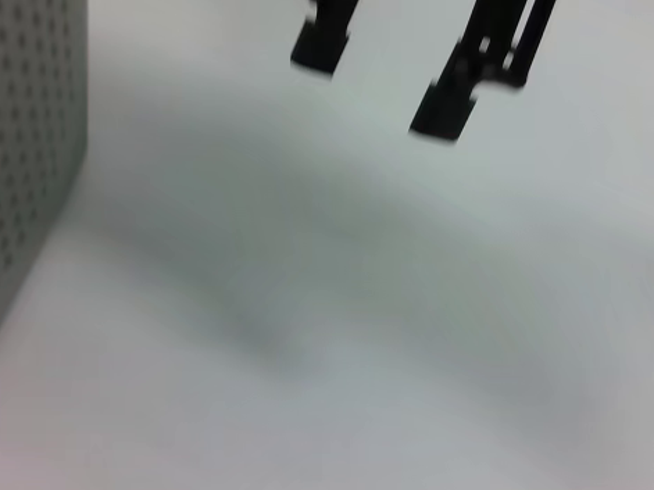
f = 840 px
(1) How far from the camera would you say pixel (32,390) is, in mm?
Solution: 294
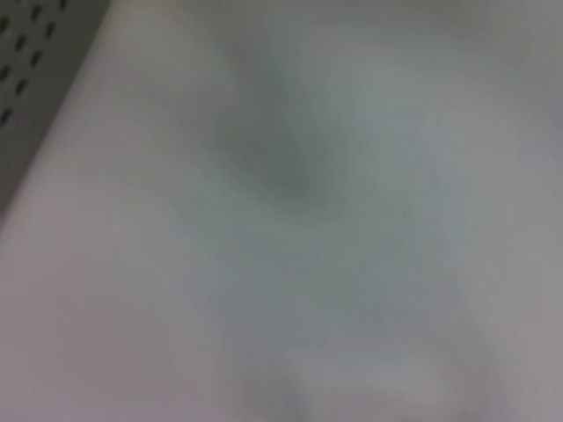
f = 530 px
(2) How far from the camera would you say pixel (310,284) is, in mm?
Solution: 197
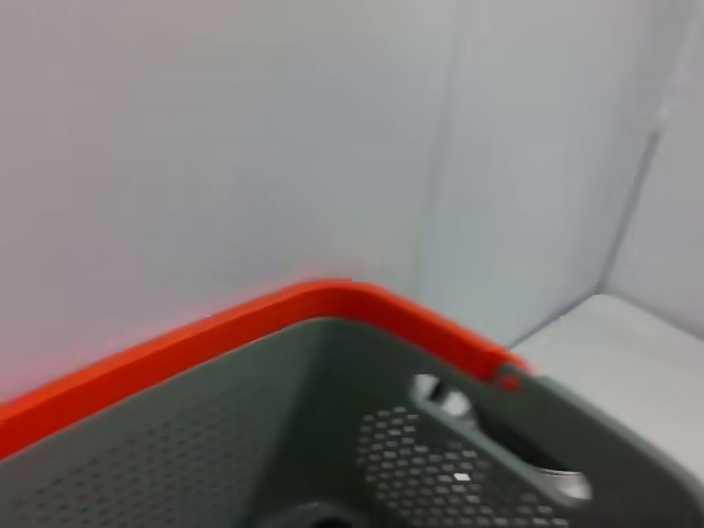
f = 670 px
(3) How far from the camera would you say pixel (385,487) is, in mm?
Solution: 462
